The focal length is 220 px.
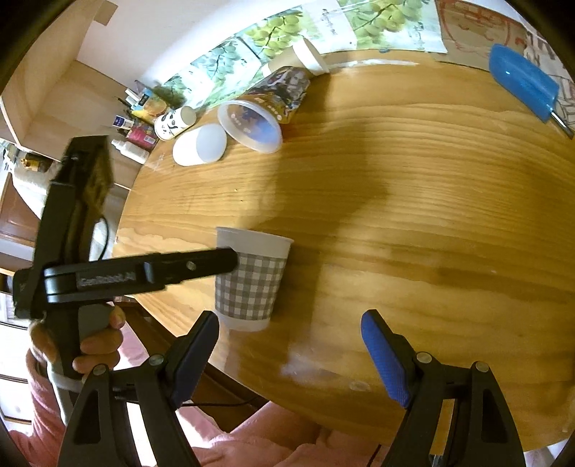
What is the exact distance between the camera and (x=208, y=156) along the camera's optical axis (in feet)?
0.949

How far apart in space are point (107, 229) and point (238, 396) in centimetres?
96.8

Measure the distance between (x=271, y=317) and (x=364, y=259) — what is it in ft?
0.351

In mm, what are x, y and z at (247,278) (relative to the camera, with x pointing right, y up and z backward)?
(-34, -21, -170)

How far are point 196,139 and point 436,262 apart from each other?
0.324 metres

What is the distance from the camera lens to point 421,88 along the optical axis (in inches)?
7.01

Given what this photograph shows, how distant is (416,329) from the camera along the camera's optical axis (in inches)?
5.92

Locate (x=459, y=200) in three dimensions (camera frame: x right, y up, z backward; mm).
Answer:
(149, 46, -149)

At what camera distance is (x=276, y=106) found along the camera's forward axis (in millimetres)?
203

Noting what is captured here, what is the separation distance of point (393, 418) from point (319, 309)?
5.00 inches

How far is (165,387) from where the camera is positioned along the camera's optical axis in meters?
0.060

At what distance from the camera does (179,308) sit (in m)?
0.288

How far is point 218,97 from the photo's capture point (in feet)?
1.260

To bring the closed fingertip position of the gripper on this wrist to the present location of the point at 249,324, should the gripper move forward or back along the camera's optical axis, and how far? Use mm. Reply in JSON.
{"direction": "forward", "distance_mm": 50}

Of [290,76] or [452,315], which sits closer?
[452,315]

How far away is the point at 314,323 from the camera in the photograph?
19.3 cm

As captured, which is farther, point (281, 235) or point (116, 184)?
point (116, 184)

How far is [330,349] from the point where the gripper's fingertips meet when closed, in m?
0.079

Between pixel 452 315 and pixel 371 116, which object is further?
pixel 371 116

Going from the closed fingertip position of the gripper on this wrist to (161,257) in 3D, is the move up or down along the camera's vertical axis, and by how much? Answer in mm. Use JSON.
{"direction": "up", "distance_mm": 34}

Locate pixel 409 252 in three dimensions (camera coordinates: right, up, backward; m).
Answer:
(0.099, 0.000, -0.166)

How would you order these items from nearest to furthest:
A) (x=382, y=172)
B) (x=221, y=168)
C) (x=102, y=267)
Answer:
(x=102, y=267), (x=382, y=172), (x=221, y=168)

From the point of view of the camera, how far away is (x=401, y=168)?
181 mm

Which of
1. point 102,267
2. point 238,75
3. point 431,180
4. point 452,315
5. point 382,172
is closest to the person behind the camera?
point 102,267

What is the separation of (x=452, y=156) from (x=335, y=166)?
0.405ft

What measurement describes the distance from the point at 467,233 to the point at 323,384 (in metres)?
0.184

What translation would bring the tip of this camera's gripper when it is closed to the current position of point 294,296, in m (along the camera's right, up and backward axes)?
(0.002, -0.005, -0.079)
